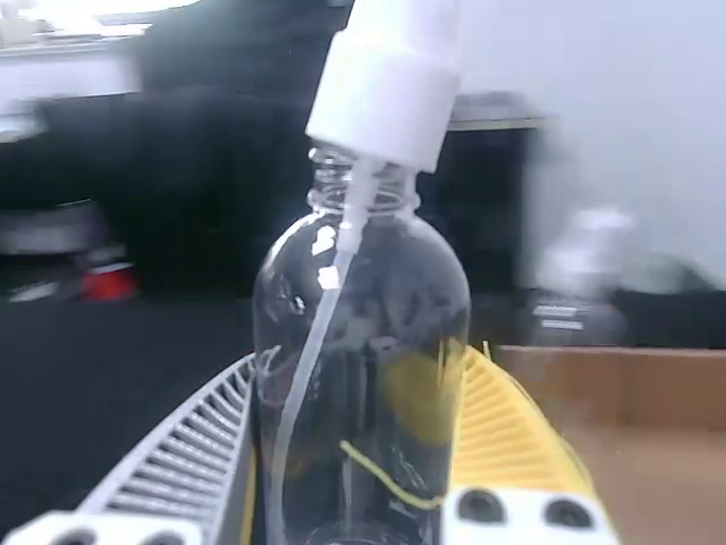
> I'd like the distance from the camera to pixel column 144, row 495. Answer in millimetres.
80 mm, roughly.
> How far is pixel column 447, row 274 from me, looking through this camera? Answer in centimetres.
I'd estimate 9.6 cm.
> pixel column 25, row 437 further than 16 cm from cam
yes
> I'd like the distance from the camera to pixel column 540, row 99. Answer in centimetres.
It's roughly 160.1 cm from the lens.
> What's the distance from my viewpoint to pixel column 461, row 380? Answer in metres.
Roughly 0.103 m from the viewpoint.
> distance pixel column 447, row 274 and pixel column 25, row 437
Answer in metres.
Roughly 0.366 m.
